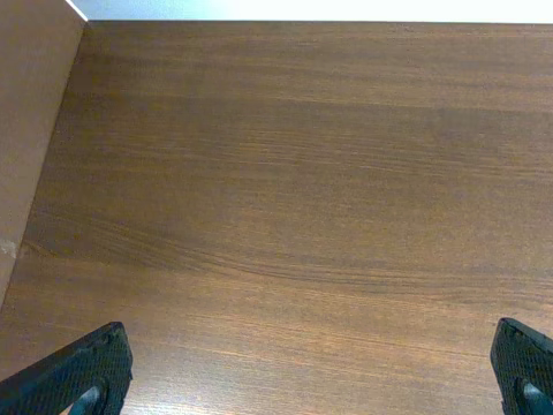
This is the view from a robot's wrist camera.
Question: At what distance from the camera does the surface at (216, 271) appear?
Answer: 54.2 centimetres.

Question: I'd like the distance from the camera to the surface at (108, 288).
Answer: 57.4 centimetres.

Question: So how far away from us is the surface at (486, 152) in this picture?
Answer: 49.4 centimetres.

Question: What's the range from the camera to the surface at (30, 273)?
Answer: 61.0 centimetres.

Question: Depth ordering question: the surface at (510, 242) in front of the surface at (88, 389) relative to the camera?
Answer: No.

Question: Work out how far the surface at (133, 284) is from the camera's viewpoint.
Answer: 56.6 centimetres.

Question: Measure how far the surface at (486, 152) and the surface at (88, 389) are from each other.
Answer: 54.2 centimetres.

